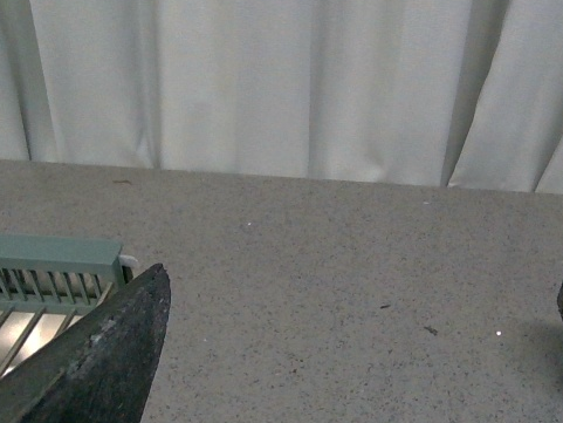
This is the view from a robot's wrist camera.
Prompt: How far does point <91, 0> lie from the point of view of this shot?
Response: Around 57.1cm

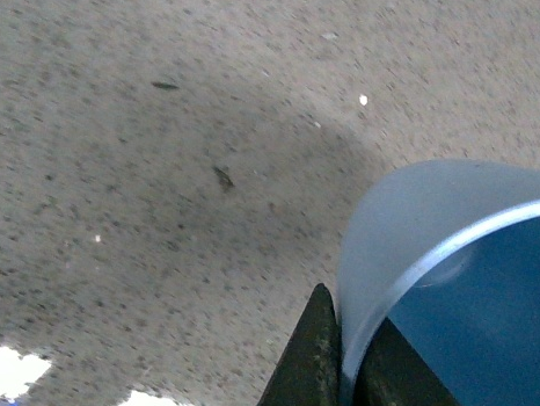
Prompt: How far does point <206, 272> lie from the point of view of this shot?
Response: Around 20.5cm

